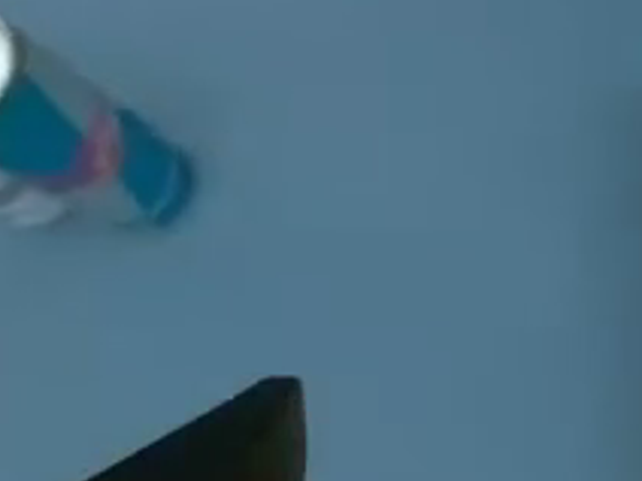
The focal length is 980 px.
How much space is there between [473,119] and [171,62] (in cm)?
17.1

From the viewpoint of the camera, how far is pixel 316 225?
0.47m

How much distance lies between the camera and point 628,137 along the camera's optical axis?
42.9 centimetres

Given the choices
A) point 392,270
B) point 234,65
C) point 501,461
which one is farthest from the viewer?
point 234,65

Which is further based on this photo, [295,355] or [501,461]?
[295,355]

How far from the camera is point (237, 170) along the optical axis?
1.644 ft

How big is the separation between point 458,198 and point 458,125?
3.7cm

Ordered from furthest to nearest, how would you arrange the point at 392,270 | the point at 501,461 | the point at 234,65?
the point at 234,65 → the point at 392,270 → the point at 501,461

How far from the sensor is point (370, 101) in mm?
484

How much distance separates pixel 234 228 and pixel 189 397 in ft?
0.28

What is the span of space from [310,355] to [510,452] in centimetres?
10.4

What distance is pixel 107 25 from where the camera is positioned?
55.8cm

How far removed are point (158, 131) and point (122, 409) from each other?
0.14 m

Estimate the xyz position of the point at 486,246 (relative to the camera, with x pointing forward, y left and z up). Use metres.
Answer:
(0.439, -0.075, -0.003)

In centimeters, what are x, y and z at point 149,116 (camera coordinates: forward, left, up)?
(53.0, 8.6, 6.4)

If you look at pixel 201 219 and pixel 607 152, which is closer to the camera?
pixel 607 152

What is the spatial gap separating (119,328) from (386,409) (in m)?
0.14

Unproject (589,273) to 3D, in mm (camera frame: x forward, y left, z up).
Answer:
(417, -117, -15)

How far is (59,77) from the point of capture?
1.374ft

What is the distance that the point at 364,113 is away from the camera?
0.48 m

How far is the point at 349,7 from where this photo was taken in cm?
50.5

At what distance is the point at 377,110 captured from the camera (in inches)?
18.96

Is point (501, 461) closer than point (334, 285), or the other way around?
point (501, 461)
